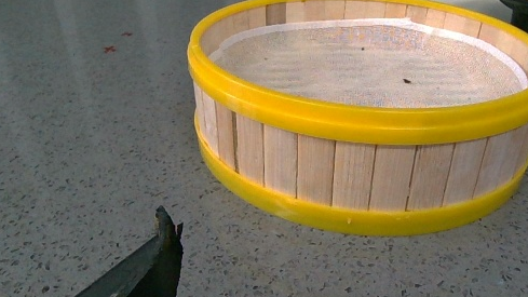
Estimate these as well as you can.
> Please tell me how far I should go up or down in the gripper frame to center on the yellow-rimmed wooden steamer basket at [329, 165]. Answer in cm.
3.2 down
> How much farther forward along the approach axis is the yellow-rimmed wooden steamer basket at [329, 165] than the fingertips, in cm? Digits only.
8.7
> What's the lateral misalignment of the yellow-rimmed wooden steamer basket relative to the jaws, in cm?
0.3 left
